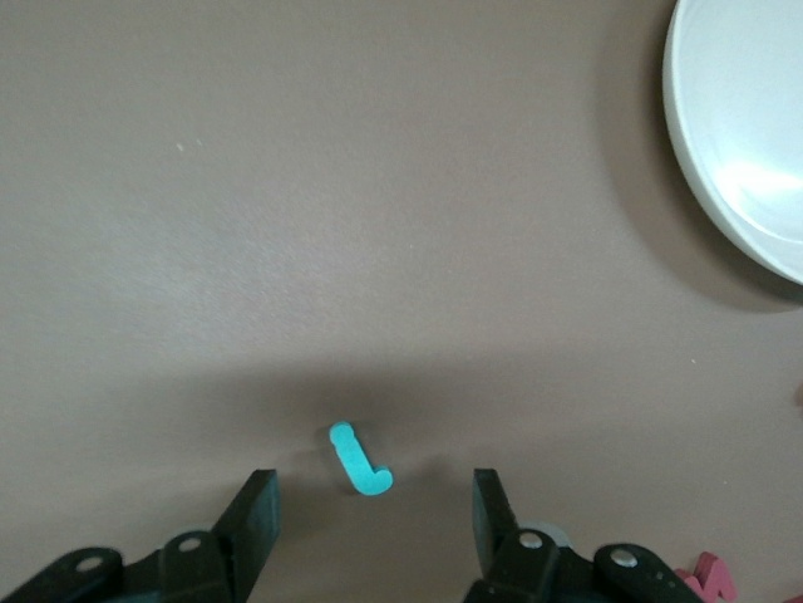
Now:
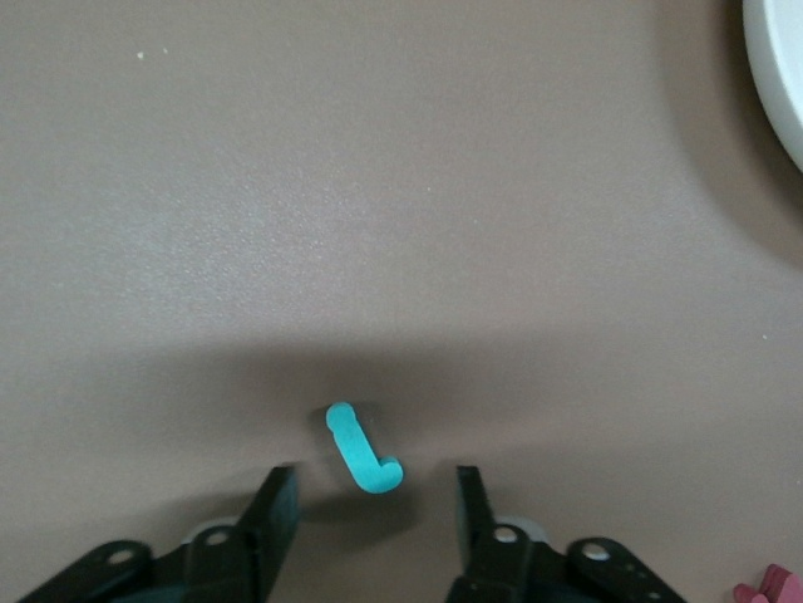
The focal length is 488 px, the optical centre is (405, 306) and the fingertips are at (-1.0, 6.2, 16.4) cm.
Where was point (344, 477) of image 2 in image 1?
[344, 483]
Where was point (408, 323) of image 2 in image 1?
[396, 355]
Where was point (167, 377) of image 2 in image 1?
[175, 400]
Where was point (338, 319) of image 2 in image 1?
[338, 354]
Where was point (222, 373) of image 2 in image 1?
[230, 398]
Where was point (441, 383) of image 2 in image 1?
[425, 404]
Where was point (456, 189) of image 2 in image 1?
[433, 245]
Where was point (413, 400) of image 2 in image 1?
[402, 418]
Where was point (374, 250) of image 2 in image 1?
[367, 297]
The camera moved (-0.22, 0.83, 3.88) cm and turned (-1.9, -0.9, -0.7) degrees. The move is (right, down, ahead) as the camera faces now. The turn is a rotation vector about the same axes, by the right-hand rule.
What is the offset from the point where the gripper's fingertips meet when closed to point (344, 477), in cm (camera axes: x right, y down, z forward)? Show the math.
Same point in image 1: (344, 483)
Lens distortion: small
Without the rotation = (344, 483) rotated by (1.9, 0.9, 0.7) degrees = (350, 464)
Shift in y = 464 - 477 = -13 px
Pixels from centre = 464 - 306 = 158 px
Depth = (focal length · move down - pixels from centre · move ahead) / shift = (488 · 0.83 - 158 · 3.88) / (-13) = (405.04 - 613.04) / (-13) = -208 / (-13) = 16.0 cm
Right of the camera = (x - centre x) · depth / focal length = (344 - 405) · 16.0 / 488 = -2.0 cm
Down from the camera = (y - centre y) · depth / focal length = (477 - 306) · 16.0 / 488 = 5.6 cm
Offset = (right, down, depth) - fingertips = (-2.0, 5.6, 16.0) - (-1.0, 6.2, 16.4) = (-1.0, -0.6, -0.4) cm
Would the fingertips close on that exact spot? yes
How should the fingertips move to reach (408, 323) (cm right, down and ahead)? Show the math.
Same point in image 1: (396, 355)
Lens distortion: small
Without the rotation = (396, 355) rotated by (1.9, 0.9, 0.7) degrees = (403, 339)
Shift in y = 339 - 323 = 16 px
Pixels from centre = 339 - 306 = 33 px
Depth = (focal length · move down - pixels from centre · move ahead) / shift = (488 · 0.83 - 33 · 3.88) / 16 = (405.04 - 128.04) / 16 = 277 / 16 = 17.3 cm
Right of the camera = (x - centre x) · depth / focal length = (408 - 405) · 17.3 / 488 = 0.1 cm
Down from the camera = (y - centre y) · depth / focal length = (323 - 306) · 17.3 / 488 = 0.6 cm
Offset = (right, down, depth) - fingertips = (0.1, 0.6, 17.3) - (-1.0, 6.2, 16.4) = (1.1, -5.6, 0.9) cm
Would the fingertips close on that exact spot? no
